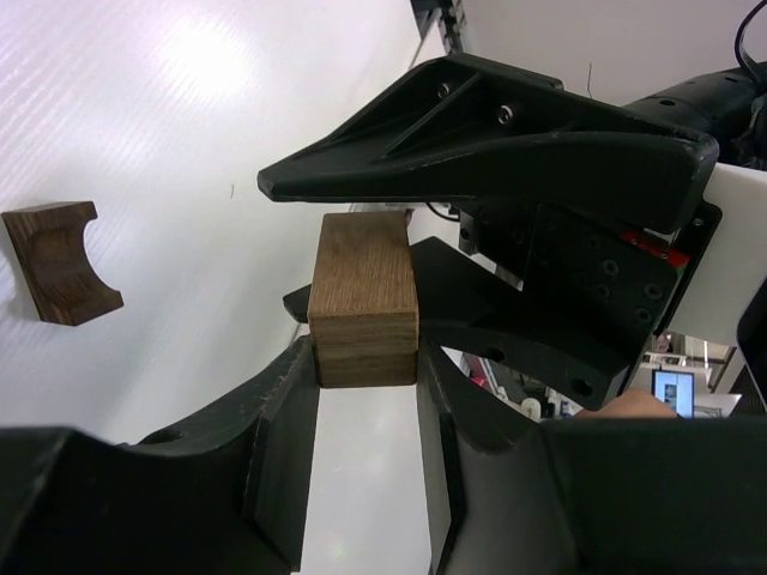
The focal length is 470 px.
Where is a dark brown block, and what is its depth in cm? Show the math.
Location: (363, 302)
Opposite edges: (310, 301), (416, 298)
Apparent span = √((416 − 310)² + (301 − 298)²) = 106 px
True span ≈ 2.9 cm
Depth = focal length × true span / apparent span = 470 × 2.9 / 106 = 12.9 cm
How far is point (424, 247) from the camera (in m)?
0.208
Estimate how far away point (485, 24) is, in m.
0.850
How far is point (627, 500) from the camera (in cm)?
3.0
